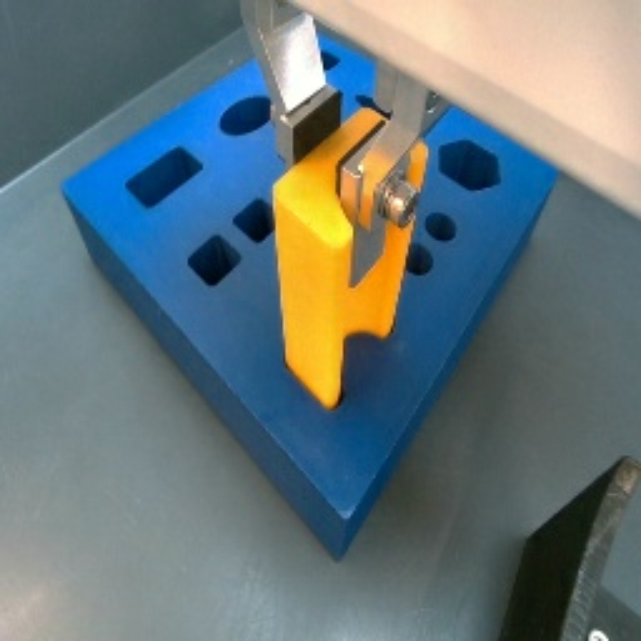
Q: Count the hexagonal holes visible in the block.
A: One
Q: How far is the point seen at 239,301 from where the picture was taken, in centimeters? Number only.
A: 19.8
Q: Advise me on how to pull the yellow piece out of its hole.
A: Grip it firmly on opposite sides and lift it straight up along the hole so it doesn't jam.
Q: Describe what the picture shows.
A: Metal gripper fingers are at a yellow piece standing in a blue block with variously shaped holes, on a grey surface.
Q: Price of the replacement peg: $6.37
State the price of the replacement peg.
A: $6.37
Q: Can you tell how far the point at 259,251 is from the camera, in centimeters? Number only.
A: 21.5
